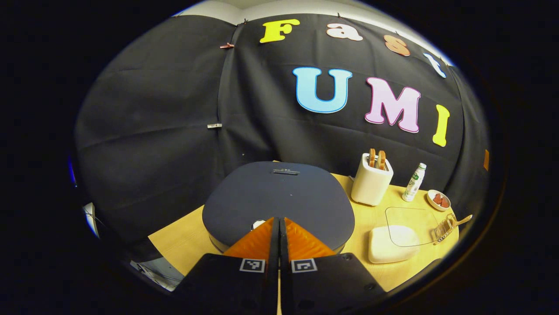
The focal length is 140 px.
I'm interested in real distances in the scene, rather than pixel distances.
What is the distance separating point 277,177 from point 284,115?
23.98 inches

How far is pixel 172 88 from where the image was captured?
492 millimetres

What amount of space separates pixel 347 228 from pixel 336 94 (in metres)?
0.74

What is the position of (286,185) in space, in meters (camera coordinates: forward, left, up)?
(0.245, -0.012, -0.051)

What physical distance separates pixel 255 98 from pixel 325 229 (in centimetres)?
84.2

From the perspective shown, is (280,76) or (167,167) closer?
(167,167)

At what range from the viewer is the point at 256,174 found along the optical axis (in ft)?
0.91

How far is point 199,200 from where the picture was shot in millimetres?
852

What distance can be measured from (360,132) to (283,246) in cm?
76.4

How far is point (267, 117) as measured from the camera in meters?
0.80

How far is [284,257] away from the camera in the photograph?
0.07m

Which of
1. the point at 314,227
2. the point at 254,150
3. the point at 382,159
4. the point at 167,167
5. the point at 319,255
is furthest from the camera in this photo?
the point at 254,150

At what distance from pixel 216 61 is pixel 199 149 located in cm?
71.4

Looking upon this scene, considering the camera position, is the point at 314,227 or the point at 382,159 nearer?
the point at 314,227

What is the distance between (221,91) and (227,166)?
0.63 meters

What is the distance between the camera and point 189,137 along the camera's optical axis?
704mm

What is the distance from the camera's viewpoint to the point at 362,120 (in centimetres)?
63.4

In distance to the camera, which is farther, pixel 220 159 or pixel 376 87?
pixel 220 159

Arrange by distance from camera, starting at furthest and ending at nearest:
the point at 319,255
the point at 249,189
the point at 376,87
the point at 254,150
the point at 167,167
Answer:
1. the point at 254,150
2. the point at 167,167
3. the point at 376,87
4. the point at 249,189
5. the point at 319,255

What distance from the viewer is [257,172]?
0.28m

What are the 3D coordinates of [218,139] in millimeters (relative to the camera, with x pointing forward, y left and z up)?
(916, 435, 168)

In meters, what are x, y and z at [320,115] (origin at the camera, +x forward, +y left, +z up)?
(0.715, -0.227, 0.282)

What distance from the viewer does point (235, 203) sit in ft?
0.65
